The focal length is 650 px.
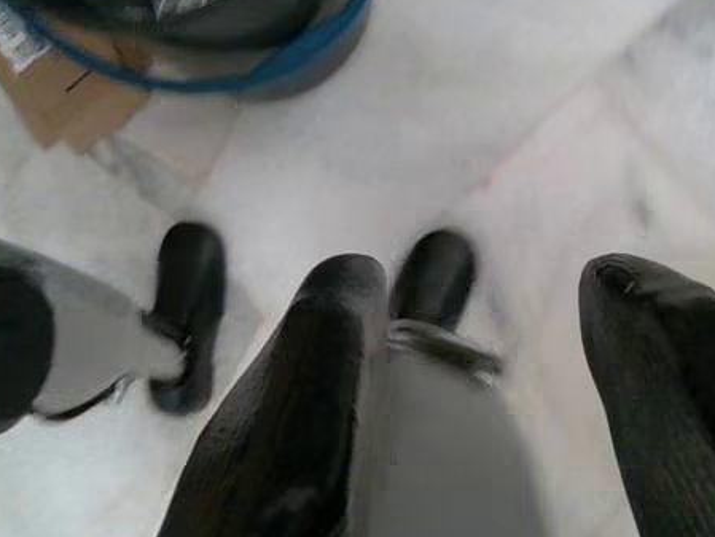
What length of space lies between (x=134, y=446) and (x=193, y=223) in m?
0.252

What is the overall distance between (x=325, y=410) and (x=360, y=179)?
603 millimetres

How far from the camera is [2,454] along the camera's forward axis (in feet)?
2.408

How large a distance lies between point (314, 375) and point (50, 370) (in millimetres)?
348

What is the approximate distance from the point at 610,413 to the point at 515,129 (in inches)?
22.82

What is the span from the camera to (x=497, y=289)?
650mm

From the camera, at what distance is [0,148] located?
27.92 inches

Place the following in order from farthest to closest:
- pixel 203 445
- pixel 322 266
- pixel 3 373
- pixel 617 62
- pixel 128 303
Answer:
pixel 617 62 > pixel 128 303 > pixel 3 373 > pixel 322 266 > pixel 203 445

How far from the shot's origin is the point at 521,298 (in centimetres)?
64.8

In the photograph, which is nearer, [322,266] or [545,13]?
[322,266]

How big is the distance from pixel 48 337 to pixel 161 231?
344 mm

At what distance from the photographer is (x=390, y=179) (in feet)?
2.142

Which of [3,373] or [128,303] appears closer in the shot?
[3,373]

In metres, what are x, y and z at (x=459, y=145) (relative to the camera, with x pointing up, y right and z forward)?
(0.125, 0.103, 0.641)

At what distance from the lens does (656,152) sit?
0.619m

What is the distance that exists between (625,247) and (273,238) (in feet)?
1.179

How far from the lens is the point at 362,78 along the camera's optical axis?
0.646 metres

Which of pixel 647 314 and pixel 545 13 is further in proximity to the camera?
pixel 545 13

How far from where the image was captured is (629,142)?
0.621 meters

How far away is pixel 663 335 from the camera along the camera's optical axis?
0.229 ft

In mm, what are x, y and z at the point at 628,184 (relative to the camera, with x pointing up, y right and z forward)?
(84, 271, 625)

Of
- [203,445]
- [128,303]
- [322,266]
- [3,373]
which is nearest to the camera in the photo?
[203,445]

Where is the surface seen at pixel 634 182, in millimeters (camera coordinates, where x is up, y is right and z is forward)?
(86, 277, 624)
